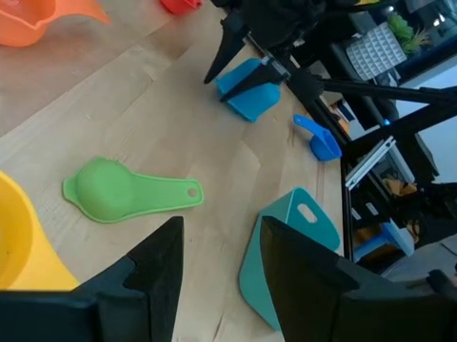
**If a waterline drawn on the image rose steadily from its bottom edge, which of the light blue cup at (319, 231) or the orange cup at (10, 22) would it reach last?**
the orange cup

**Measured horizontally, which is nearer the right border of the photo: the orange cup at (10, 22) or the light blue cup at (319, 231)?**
the light blue cup

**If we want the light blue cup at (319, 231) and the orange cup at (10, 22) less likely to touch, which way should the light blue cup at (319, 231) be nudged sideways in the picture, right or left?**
right

